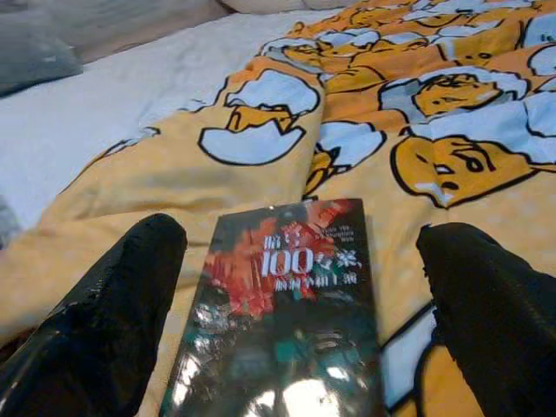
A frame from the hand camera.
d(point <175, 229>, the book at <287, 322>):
16.3 cm
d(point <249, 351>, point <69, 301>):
18.9 cm
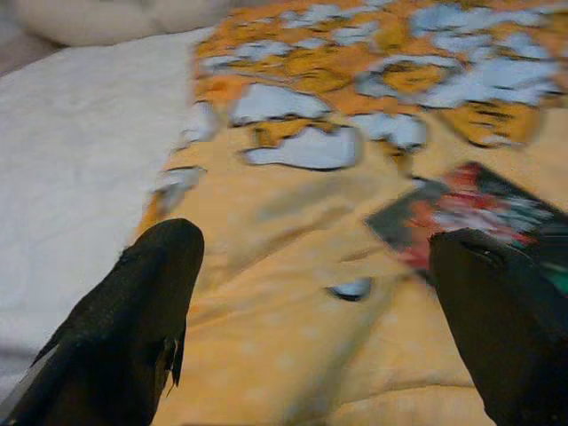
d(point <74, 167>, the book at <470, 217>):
58.6 cm
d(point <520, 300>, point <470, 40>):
76.2 cm
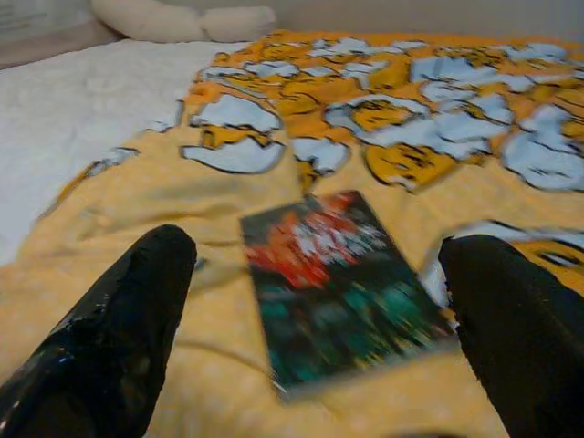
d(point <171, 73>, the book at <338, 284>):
93.2 cm
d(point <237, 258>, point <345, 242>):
10.5 cm
